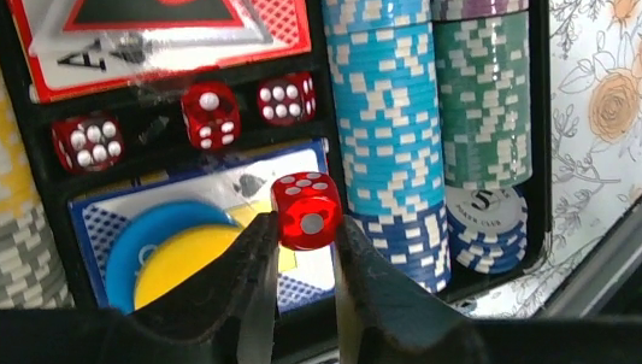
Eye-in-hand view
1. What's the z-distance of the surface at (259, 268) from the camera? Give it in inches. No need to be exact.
4 inches, roughly.
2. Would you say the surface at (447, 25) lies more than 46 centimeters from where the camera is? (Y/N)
N
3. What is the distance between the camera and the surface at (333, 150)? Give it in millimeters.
Close to 199 millimeters.
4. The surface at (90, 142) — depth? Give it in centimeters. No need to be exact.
It's about 16 centimeters away.
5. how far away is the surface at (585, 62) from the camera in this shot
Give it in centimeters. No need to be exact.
The surface at (585, 62) sits about 27 centimeters away.
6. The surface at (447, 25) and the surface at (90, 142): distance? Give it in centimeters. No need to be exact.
Roughly 13 centimeters in a straight line.
